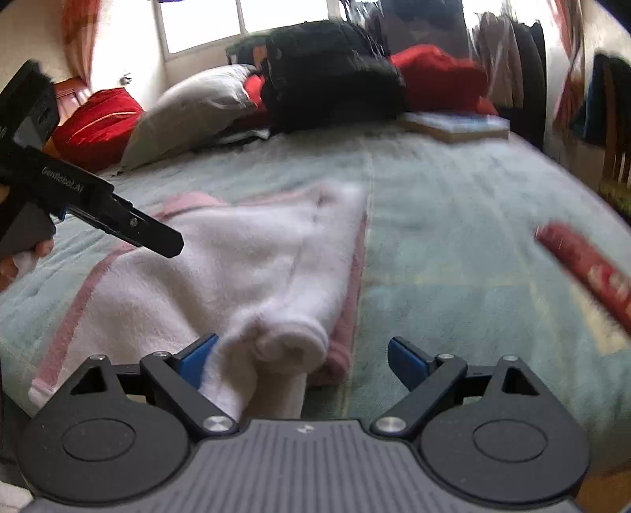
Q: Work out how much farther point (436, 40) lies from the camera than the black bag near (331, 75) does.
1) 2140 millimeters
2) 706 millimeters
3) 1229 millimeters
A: 2
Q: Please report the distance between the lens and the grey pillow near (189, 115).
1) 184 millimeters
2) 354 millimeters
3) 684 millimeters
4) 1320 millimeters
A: 3
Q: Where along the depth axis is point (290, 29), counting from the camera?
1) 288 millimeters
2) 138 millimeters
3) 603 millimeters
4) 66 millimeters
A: 3
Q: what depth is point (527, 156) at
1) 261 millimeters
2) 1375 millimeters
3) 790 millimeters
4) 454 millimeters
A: 4
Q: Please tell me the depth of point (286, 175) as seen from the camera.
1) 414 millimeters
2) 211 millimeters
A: 1
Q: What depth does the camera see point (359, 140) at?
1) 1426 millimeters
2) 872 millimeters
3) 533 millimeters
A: 3
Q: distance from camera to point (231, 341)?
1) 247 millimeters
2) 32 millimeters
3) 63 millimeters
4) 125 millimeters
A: 4
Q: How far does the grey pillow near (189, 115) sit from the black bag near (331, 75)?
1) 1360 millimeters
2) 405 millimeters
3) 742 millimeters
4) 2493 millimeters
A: 2
